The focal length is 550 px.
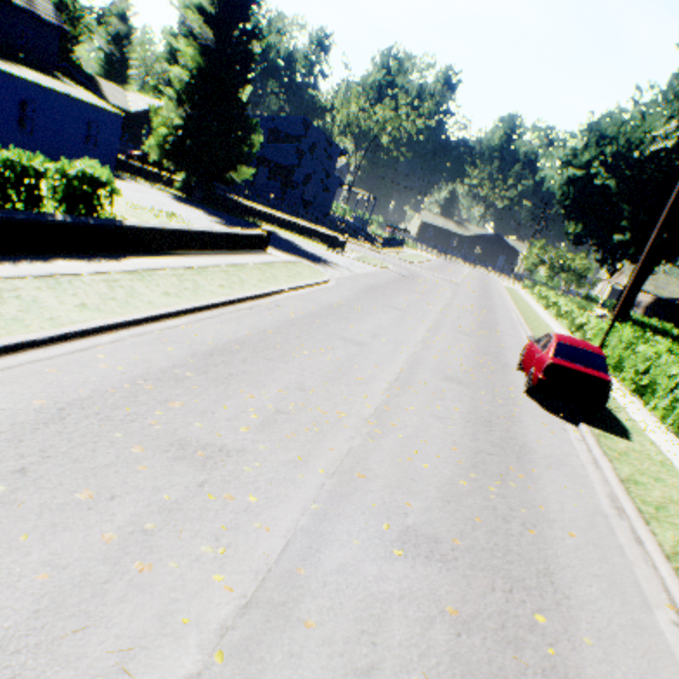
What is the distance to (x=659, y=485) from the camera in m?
10.1

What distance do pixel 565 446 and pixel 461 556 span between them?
6350mm

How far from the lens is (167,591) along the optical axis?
3.97m

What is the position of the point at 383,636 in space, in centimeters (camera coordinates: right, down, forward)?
(36, 241, 418)

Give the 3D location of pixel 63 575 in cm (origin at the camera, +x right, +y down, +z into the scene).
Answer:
(-199, 171, 383)

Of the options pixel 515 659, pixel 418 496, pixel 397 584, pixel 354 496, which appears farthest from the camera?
pixel 418 496

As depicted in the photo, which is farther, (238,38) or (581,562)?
(238,38)

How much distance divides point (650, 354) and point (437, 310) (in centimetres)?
867

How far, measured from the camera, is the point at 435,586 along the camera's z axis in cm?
505

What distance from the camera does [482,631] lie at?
461 cm

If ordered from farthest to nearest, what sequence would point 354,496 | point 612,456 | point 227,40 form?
point 227,40 > point 612,456 > point 354,496

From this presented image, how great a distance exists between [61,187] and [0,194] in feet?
9.16

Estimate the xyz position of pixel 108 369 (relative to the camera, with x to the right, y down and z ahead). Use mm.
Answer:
(-3142, 456, 7641)

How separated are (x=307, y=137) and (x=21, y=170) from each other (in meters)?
59.4

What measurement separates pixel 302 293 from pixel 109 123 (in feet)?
81.3

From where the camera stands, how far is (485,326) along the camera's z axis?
25404mm

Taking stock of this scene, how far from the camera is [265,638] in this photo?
380cm

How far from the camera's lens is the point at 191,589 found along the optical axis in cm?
406

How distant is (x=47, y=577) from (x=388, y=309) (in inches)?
699

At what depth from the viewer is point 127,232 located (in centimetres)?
1488

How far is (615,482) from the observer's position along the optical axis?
374 inches

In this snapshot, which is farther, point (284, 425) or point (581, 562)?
point (284, 425)

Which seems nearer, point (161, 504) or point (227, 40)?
point (161, 504)
